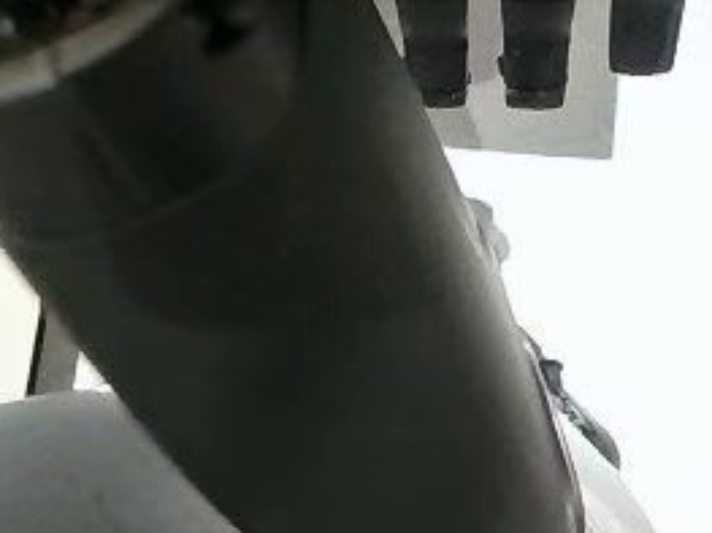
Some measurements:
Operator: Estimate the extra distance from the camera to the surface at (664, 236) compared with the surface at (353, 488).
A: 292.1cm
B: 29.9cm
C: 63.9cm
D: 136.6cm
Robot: C
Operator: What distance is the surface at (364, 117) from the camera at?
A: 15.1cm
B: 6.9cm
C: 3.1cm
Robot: B
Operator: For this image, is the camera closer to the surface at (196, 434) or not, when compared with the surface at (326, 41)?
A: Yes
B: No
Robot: B
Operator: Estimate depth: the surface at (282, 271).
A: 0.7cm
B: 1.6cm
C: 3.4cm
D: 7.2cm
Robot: D
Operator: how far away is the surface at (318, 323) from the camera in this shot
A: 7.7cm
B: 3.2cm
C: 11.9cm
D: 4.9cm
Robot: A
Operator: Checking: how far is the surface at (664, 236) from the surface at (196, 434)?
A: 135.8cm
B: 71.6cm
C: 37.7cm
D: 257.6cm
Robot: B
